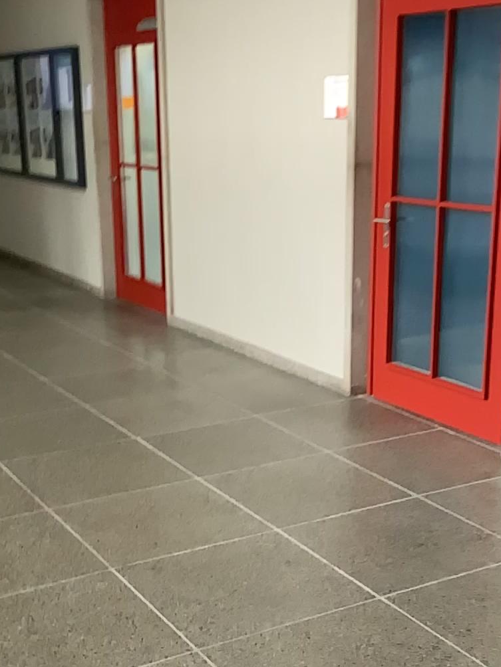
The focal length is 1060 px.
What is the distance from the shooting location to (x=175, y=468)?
470cm

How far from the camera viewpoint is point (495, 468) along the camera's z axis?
4.68 meters

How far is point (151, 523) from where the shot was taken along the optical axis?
13.5 ft

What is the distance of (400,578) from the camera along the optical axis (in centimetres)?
364

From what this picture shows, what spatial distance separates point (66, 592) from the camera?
11.7ft

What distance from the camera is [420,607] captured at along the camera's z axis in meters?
3.42

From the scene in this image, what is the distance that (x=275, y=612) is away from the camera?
3400mm

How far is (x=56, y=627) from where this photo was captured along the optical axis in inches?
130
